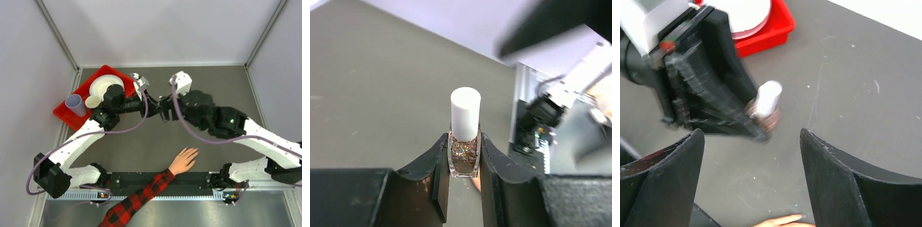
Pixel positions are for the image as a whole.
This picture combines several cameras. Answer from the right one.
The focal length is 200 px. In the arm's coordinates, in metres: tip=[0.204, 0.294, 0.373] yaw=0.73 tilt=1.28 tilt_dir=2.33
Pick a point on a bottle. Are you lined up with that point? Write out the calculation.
Bottle: at (765, 111)
Going straight down, the gripper lands at: (768, 173)
Gap right in the image ≈ 0.009 m
Gap up in the image ≈ 0.025 m
Image right, in the arm's axes = (cos(yaw), sin(yaw)) = (cos(0.73), sin(0.73)) = (0.745, 0.667)
Image up, in the arm's axes = (-sin(yaw), cos(yaw)) = (-0.667, 0.745)
Move = gap right · image right + gap up · image up = 0.009 · (0.745, 0.667) + 0.025 · (-0.667, 0.745) = (-0.010, 0.025) m
Target = tip + move = (0.204, 0.294) + (-0.010, 0.025) = (0.194, 0.319) m
Distance to move = √((-0.010)² + 0.025²) = 0.027 m
Lined up (within 0.02 m)? 0.027 ≥ 0.02, so no
